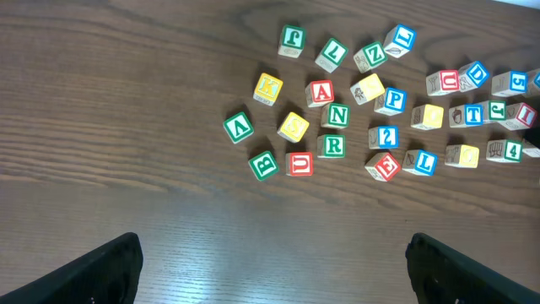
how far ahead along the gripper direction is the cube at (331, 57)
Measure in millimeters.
It's 321 mm.
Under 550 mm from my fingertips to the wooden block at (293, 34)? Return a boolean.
True
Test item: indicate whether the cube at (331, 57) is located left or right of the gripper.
Right.
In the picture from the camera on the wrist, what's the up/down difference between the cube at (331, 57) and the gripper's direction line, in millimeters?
Around 24 mm up, I think.
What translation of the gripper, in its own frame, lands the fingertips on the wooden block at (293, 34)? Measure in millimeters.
Move 28 mm right, 53 mm up and 329 mm forward.
